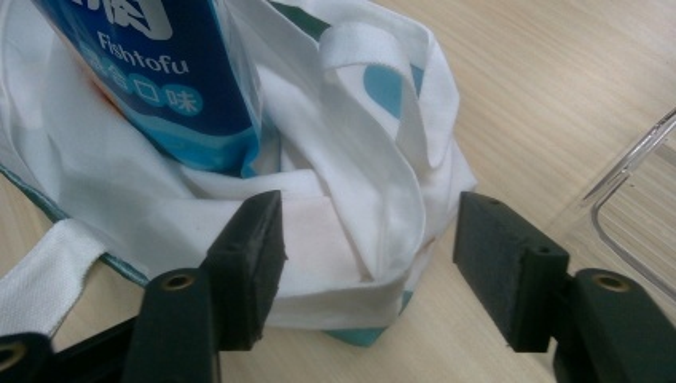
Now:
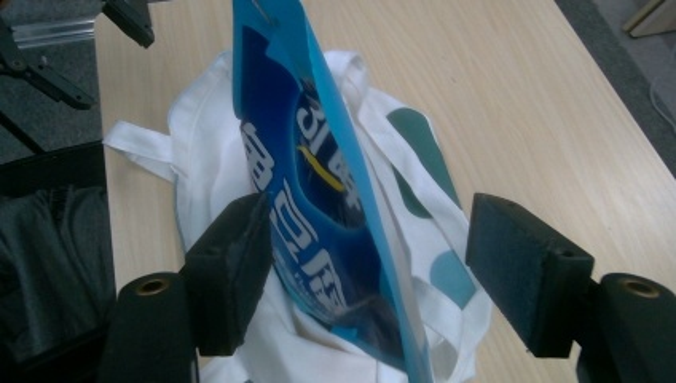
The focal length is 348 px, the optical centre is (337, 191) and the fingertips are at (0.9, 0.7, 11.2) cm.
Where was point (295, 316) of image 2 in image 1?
[187, 179]
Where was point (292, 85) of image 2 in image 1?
out of view
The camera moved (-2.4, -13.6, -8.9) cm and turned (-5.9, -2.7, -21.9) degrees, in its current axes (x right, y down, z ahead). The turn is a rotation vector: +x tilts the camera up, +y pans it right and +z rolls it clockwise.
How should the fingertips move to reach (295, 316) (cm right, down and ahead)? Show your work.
Match in image 1: (187, 179)
Lens distortion: small
With the camera's turn undone = (187, 179) rotated by (5.9, 2.7, 21.9) degrees = (225, 92)
Parallax in y = 92 - 316 = -224 px
Pixels from centre = 92 - 191 = -99 px
Depth = (focal length · move down - pixels from centre · move ahead) / parallax = (348 · (-13.6) - (-99) · (-8.9)) / (-224) = (-4732.8 - 881.1) / (-224) = -5613.9 / (-224) = 25.1 cm
Right of the camera = (x - centre x) · depth / focal length = (295 - 337) · 25.1 / 348 = -3.0 cm
Down from the camera = (y - centre y) · depth / focal length = (316 - 191) · 25.1 / 348 = 9.0 cm
Offset = (right, down, depth) - fingertips = (-3.0, 9.0, 25.1) - (0.9, 0.7, 11.2) = (-3.9, 8.3, 13.9) cm
Would closing now pinch that exact spot? no
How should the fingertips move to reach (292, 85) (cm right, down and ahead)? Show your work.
Match in image 1: out of view, so can't triangulate
Depth by eye ≈ 15.3 cm
Right of the camera = (x - centre x) · depth / focal length = (292 - 337) · 15.3 / 348 = -2.0 cm
Down from the camera = (y - centre y) · depth / focal length = (85 - 191) · 15.3 / 348 = -4.7 cm
Offset = (right, down, depth) - fingertips = (-2.0, -4.7, 15.3) - (0.9, 0.7, 11.2) = (-2.9, -5.4, 4.1) cm
Would closing now pinch that exact spot? no
